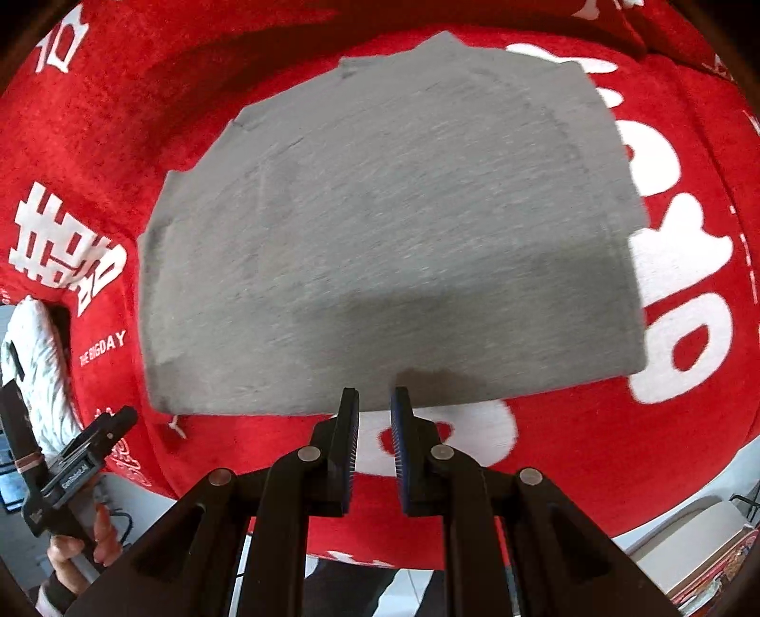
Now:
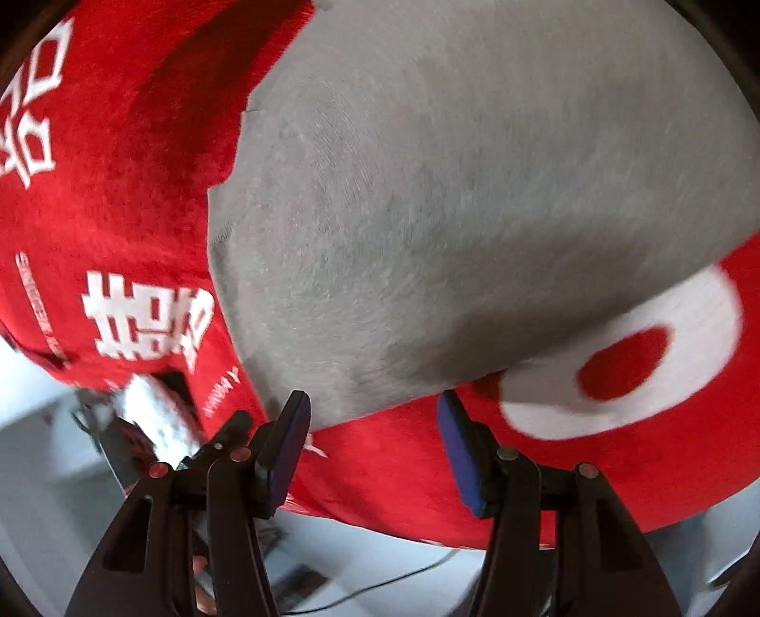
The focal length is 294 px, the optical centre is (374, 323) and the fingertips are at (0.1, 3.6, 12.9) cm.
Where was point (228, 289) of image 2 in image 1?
[151, 269]
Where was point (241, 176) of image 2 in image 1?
[201, 180]
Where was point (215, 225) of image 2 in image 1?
[162, 209]
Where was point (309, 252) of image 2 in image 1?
[230, 286]
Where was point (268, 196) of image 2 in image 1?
[215, 220]
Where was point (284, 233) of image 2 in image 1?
[215, 259]
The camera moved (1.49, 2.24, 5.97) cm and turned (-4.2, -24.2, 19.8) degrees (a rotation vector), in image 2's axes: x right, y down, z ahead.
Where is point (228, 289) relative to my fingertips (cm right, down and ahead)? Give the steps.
Same point in image 1: (151, 269)
Lens distortion: too large to triangulate
Depth by eye ≈ 27.9 cm
Right of the camera ≈ -15.2 cm
Down from the camera ≈ -3.6 cm
From the fingertips = (right, down, depth) − fingertips = (-15.2, -3.6, 27.9) − (0.1, 3.6, 12.9) = (-15.3, -7.2, 15.0) cm
Would the fingertips close on that exact spot? no
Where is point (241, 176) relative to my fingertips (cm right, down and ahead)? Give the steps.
Same point in image 1: (201, 180)
Lens distortion: too large to triangulate
Depth by eye ≈ 24.0 cm
Right of the camera ≈ -13.0 cm
Down from the camera ≈ -14.4 cm
From the fingertips = (right, down, depth) − fingertips = (-13.0, -14.4, 24.0) − (0.1, 3.6, 12.9) = (-13.1, -18.0, 11.1) cm
Would the fingertips close on that exact spot? no
